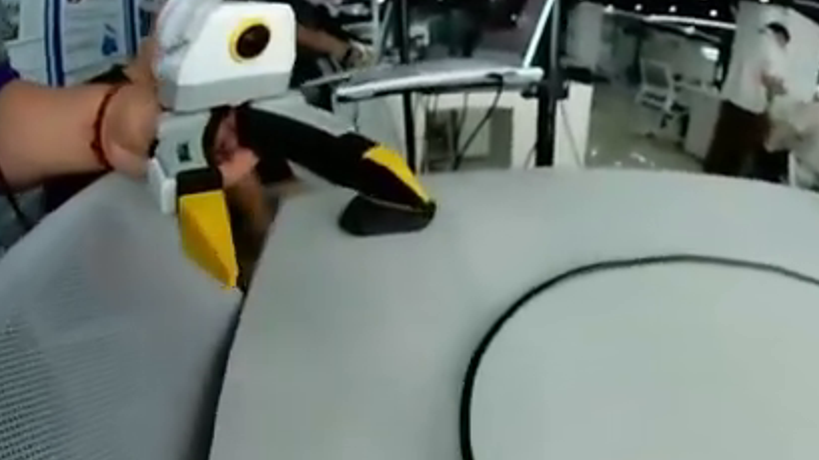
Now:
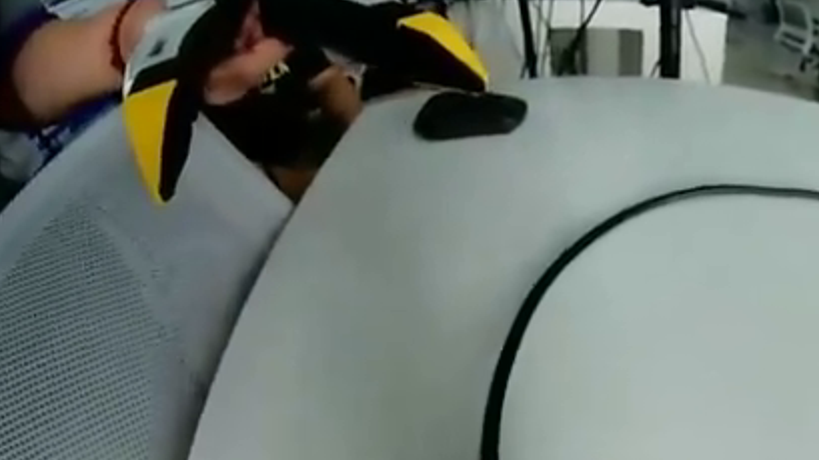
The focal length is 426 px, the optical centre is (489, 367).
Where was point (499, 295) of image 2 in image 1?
[449, 364]
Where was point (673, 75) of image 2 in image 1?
[548, 161]
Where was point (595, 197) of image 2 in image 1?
[505, 281]
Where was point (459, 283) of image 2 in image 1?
[414, 357]
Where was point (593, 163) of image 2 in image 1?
[498, 252]
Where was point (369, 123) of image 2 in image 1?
[294, 217]
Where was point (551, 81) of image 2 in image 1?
[447, 176]
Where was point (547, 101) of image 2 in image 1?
[449, 198]
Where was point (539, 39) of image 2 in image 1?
[419, 122]
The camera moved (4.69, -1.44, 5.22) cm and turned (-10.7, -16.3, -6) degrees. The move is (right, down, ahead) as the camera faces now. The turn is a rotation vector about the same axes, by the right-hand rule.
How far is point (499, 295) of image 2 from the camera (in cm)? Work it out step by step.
Same point in image 1: (449, 364)
Lens distortion: small
With the camera's turn undone = (449, 364) rotated by (10.7, 16.3, 6) degrees = (577, 285)
Shift in x = 577 - 499 = 78 px
Pixels from centre = 577 - 489 = 88 px
Depth = (focal length × move right - pixels from centre × move ahead) / shift = (426 × 4.69 - 88 × 5.22) / 78 = (1997.94 - 459.36) / 78 = 1538.58 / 78 = 19.7 cm
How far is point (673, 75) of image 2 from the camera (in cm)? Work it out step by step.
Same point in image 1: (548, 161)
Lens distortion: too large to triangulate
Estimated depth ≈ 48.7 cm
